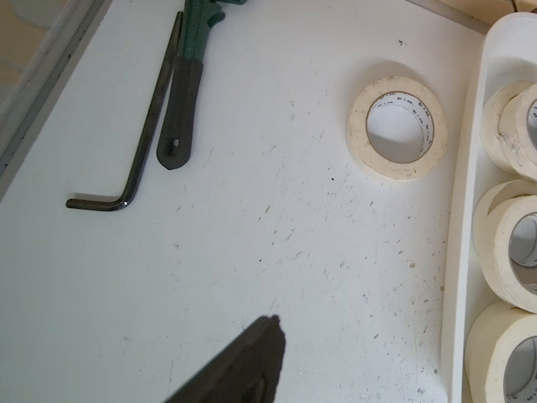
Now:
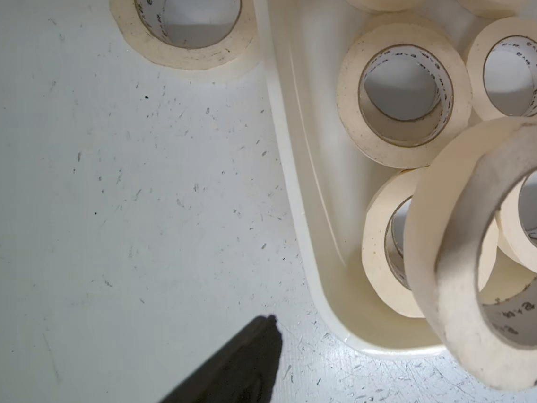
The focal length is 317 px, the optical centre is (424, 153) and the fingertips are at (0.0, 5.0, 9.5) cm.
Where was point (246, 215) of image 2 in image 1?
[372, 302]
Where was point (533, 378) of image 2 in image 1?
out of view
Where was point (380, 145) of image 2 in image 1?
[516, 286]
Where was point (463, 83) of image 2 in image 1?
out of view
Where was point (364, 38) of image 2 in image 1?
[521, 200]
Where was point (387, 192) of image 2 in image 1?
[515, 328]
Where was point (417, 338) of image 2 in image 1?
out of view
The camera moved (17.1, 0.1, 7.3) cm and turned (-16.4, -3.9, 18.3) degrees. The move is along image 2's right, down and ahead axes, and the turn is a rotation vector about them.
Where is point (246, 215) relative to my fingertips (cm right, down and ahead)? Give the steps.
Match in image 1: (372, 302)
Lens distortion: small
With the camera's turn undone = (372, 302) rotated by (16.4, 3.9, -18.3) degrees = (428, 207)
Disparity in x = 428 − 246 = 182 px
Pixels from centre = 428 − 424 = 4 px
Depth = (focal length × move right − pixels from centre × move ahead) / disparity = (317 × 17.1 − 4 × 7.3) / 182 = (5420.7 − 29.2) / 182 = 5391.5 / 182 = 29.6 cm
Right of the camera ≈ -16.6 cm
Down from the camera ≈ 5.4 cm
Offset = (right, down, depth) − fingertips = (-16.6, 5.4, 29.6) − (0.0, 5.0, 9.5) = (-16.6, 0.4, 20.1) cm
Is that point where the fingertips would close? no
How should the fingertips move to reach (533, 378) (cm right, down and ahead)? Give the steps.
Match in image 1: out of view, so can't triangulate
Depth by eye ≈ 15.3 cm
Right of the camera ≈ 5.3 cm
Down from the camera ≈ 10.2 cm
Offset = (right, down, depth) − fingertips = (5.3, 10.2, 15.3) − (0.0, 5.0, 9.5) = (5.3, 5.2, 5.8) cm
Is that point where the fingertips would close? no
